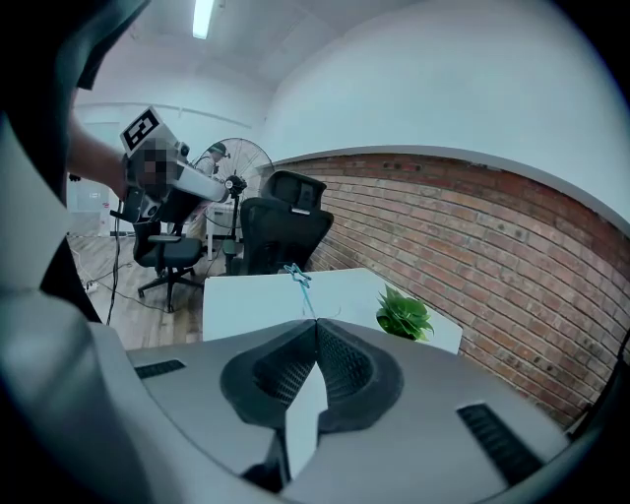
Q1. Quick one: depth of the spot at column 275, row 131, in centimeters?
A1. 176.7cm

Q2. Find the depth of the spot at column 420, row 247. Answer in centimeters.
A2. 64.3cm

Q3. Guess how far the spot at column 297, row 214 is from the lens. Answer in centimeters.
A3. 71.2cm

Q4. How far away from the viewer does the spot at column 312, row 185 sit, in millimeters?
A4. 698mm

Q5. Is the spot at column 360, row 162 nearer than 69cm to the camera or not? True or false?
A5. false

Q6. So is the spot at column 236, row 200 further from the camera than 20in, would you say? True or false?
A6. true

